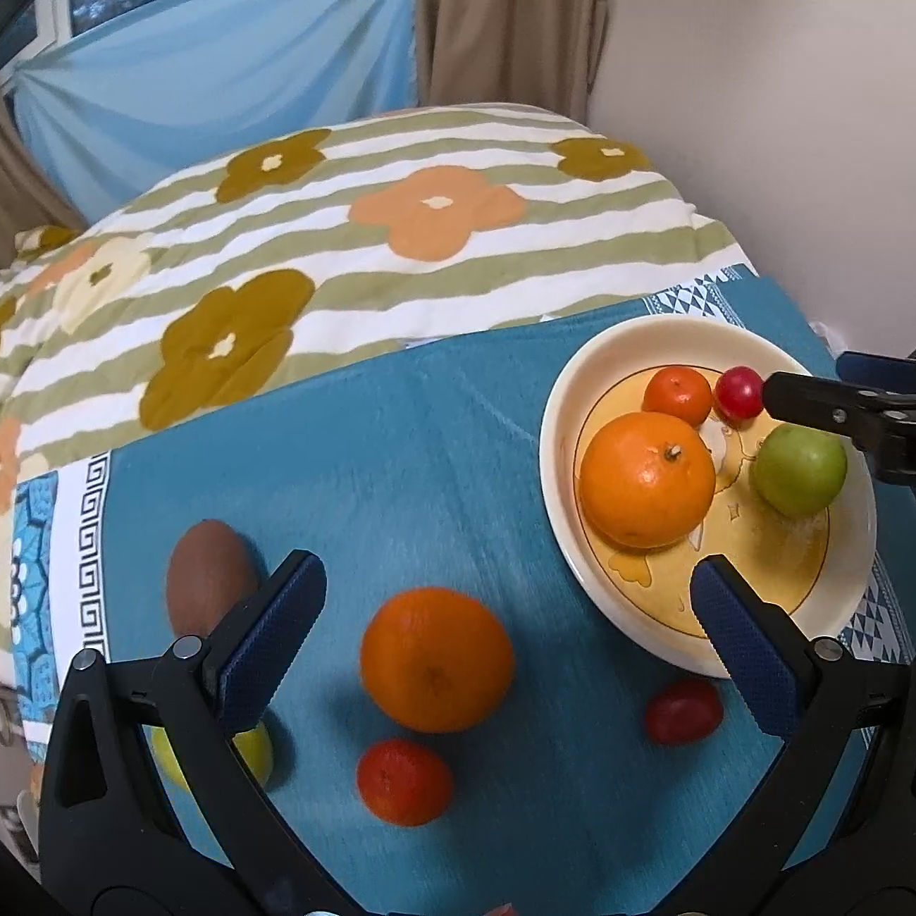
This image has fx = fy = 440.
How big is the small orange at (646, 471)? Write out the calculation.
Real span ≈ 5.7 cm
Edges: (646, 412), (646, 549)
Apparent span = 549 − 412 = 137 px
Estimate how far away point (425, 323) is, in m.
0.519
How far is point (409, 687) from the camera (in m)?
0.124
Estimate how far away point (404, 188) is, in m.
0.657
